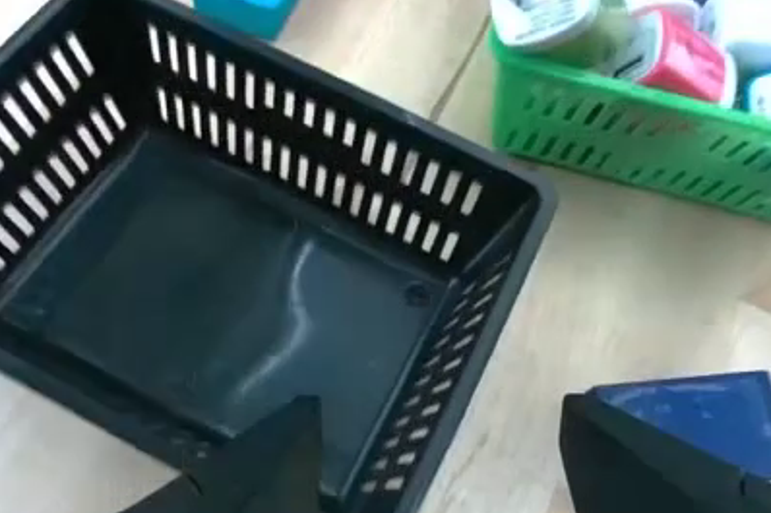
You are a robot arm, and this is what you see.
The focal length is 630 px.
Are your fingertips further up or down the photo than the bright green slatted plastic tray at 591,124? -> Down.
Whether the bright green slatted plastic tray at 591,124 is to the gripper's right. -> Yes.
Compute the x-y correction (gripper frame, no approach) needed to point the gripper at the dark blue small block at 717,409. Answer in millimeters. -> 90 mm right, 39 mm down.
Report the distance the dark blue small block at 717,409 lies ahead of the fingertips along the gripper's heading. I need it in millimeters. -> About 73 mm.
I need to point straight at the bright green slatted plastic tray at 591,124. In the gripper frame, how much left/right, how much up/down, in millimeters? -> 57 mm right, 42 mm up.
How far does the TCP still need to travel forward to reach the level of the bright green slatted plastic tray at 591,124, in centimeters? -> About 12.1 cm.
